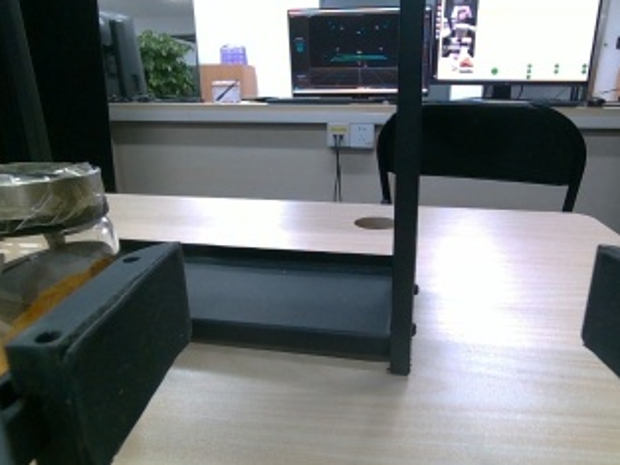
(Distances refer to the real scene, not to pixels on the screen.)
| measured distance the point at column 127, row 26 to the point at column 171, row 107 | 71 centimetres |
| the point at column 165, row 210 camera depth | 61 centimetres |
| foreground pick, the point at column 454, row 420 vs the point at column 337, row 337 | the point at column 454, row 420 |
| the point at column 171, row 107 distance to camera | 174 centimetres |
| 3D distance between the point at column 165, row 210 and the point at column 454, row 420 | 49 centimetres |
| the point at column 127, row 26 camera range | 213 centimetres |
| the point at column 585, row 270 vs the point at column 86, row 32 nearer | the point at column 585, row 270 |
